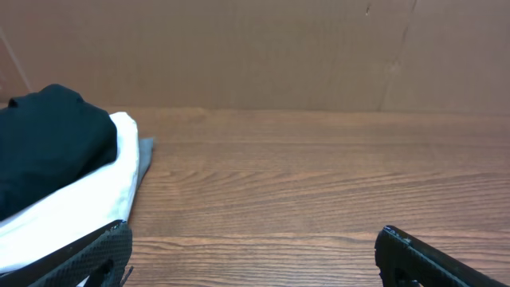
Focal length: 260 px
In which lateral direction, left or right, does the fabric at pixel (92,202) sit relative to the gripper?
Left

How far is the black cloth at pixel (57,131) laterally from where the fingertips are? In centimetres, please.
21.7 centimetres left

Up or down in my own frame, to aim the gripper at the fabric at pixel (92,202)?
Down

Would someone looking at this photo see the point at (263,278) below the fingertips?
Yes

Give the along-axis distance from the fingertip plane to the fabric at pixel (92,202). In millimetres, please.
~133 millimetres

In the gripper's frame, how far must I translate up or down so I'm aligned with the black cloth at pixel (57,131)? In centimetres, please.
3.9 centimetres down

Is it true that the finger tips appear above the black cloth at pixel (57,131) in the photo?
No

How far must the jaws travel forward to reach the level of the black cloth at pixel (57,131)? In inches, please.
~7.4 inches

